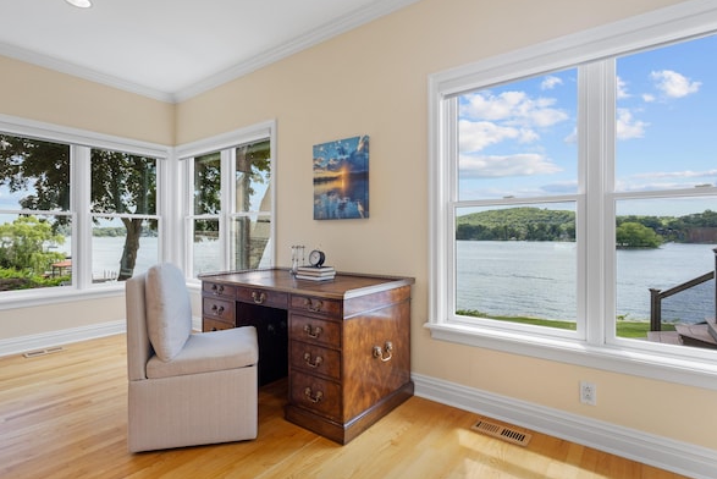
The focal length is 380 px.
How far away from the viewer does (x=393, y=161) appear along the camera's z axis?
2.71 meters

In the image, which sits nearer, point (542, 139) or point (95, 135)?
point (542, 139)

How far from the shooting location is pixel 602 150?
2.07 m

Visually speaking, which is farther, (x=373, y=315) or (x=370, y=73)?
(x=370, y=73)

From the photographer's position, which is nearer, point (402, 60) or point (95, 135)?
point (402, 60)

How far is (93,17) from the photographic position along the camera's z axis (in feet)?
9.61

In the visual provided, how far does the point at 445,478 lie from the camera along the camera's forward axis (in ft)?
5.84

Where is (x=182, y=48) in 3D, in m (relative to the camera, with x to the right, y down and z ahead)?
(-1.59, -1.73, 3.43)

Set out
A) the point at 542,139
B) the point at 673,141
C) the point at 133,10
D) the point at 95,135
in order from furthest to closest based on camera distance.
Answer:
the point at 95,135 → the point at 133,10 → the point at 542,139 → the point at 673,141

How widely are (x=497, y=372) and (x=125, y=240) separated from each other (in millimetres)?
4114

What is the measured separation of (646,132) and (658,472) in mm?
1649

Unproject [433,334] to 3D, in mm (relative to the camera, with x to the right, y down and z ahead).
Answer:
(491, 624, 2546)

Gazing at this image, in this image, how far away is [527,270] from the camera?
93.2 inches

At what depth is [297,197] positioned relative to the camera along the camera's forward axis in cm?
333

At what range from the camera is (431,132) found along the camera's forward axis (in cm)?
252

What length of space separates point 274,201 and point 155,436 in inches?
81.7

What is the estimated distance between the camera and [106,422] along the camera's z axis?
2262 mm

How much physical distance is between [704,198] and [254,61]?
351cm

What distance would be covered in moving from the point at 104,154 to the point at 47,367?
2206 millimetres

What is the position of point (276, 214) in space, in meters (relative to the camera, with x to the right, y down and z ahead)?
(-0.75, -0.23, 3.49)

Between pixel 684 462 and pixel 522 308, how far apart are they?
975 millimetres

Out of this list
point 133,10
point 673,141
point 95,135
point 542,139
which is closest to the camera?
point 673,141

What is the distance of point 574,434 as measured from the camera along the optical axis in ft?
6.83
